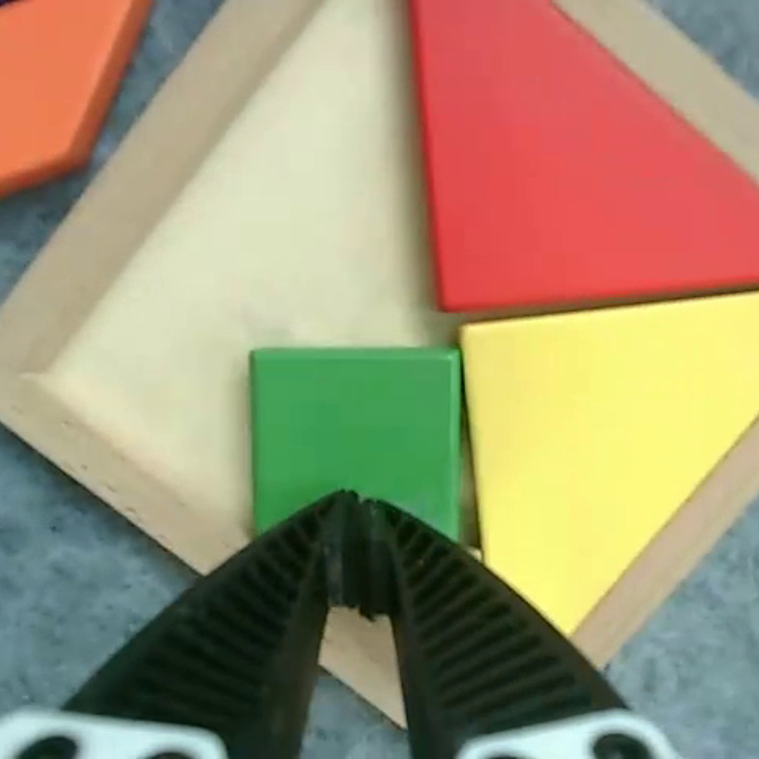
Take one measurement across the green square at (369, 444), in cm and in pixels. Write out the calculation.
Actual span ≈ 3.5 cm
Endpoints: (252, 444), (460, 444)
Apparent span = 460 - 252 = 208 px
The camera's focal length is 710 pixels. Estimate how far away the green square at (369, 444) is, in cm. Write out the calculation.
Distance from the camera = focal length · actual span / apparent span = 710 · 3.5 / 208 = 11.9 cm
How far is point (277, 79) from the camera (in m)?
0.118
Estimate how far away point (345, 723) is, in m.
0.134
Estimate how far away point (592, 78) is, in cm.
11.4
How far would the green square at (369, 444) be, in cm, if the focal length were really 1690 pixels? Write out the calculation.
Distance from the camera = focal length · actual span / apparent span = 1690 · 3.5 / 208 = 28.4 cm
